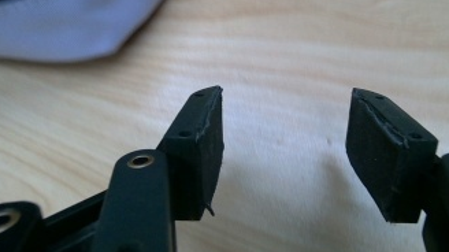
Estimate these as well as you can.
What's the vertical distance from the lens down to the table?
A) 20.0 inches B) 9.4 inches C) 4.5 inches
C
